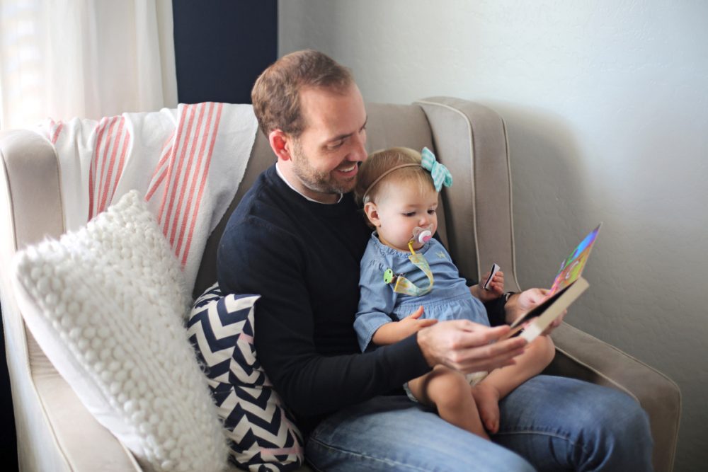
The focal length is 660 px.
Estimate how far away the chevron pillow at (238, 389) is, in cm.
121.4
